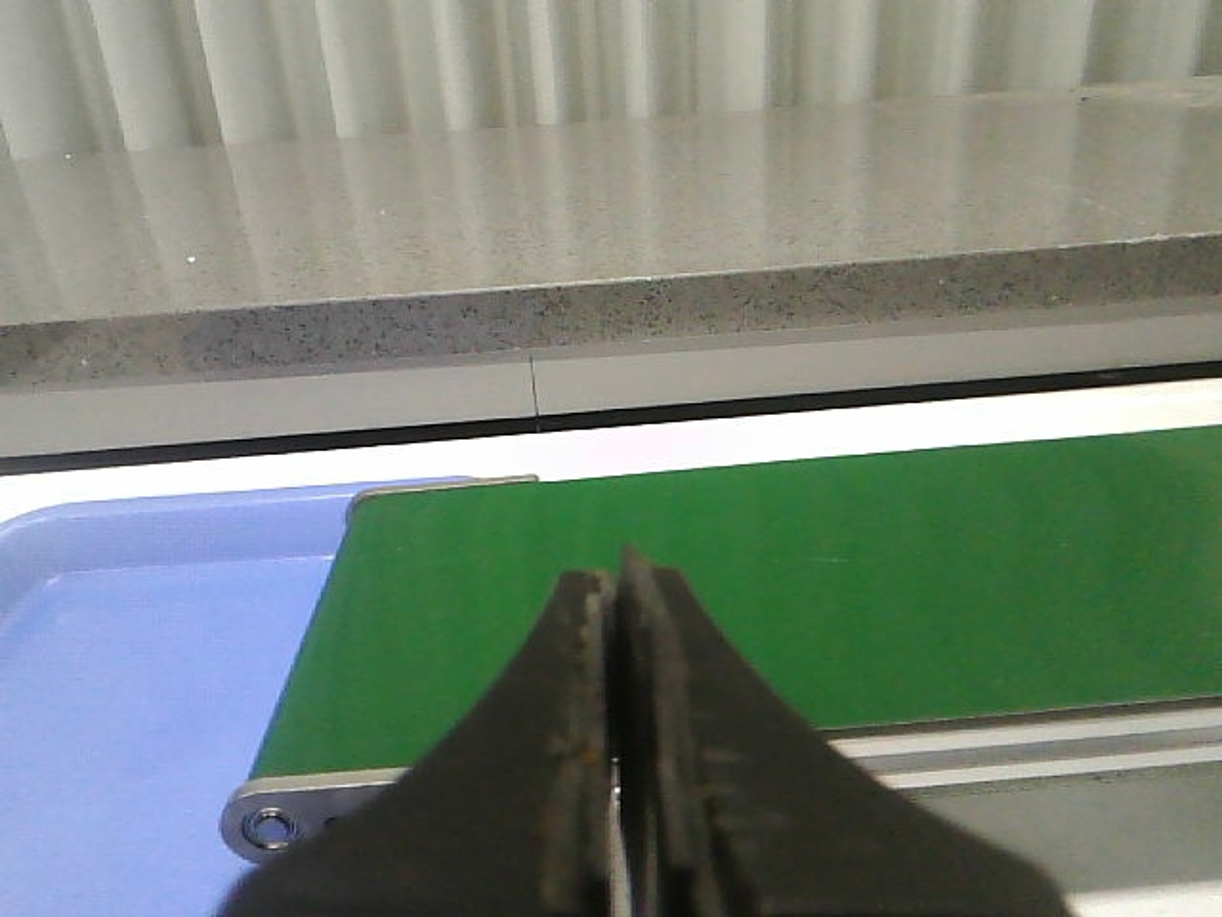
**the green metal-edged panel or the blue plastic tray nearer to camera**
the green metal-edged panel

